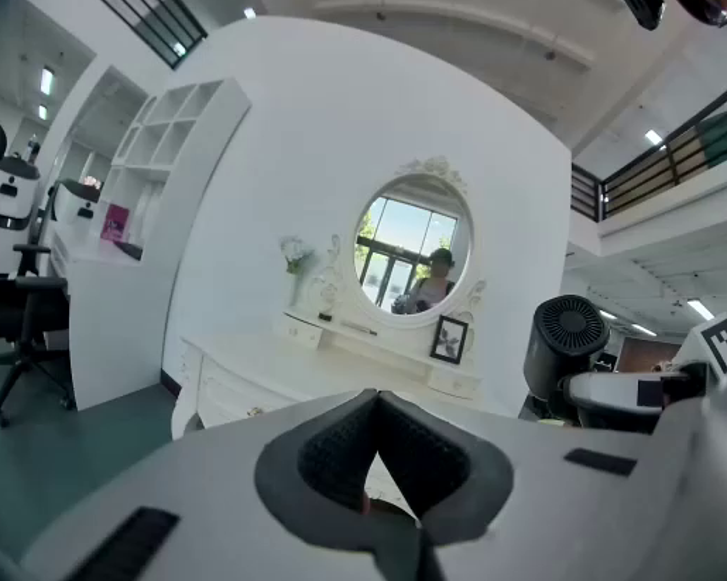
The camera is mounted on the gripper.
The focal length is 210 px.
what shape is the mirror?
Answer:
The mirror is oval.
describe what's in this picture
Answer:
A wide-angle view past a gripper's dark fingertips shows a white vanity with an ornate mirror, a vase of flowers and a black picture frame against a white wall, with shelves and an office chair to the left.
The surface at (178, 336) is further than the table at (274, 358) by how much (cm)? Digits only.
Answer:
48.9
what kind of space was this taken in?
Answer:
It's a large indoor space with white walls, a high ceiling and railings on an upper level.
